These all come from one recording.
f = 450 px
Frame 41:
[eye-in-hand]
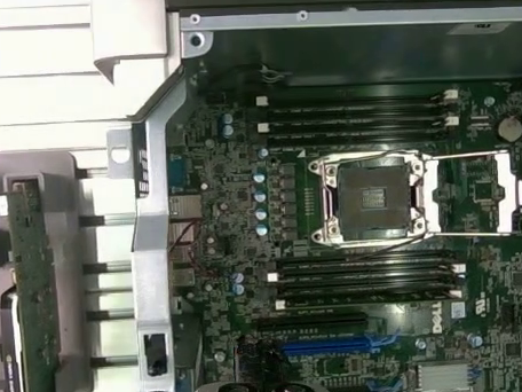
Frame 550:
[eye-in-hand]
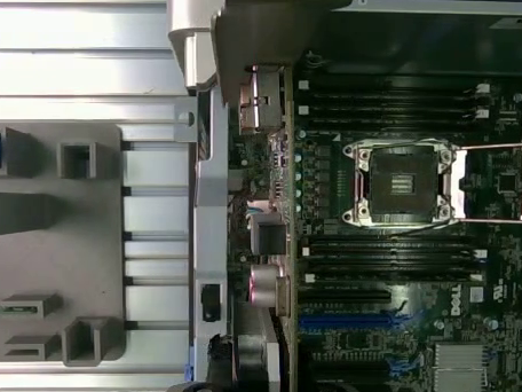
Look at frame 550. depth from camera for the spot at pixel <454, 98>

388 mm

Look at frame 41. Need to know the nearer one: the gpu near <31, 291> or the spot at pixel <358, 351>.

The gpu near <31, 291>

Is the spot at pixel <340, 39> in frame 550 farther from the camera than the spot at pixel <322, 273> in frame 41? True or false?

False

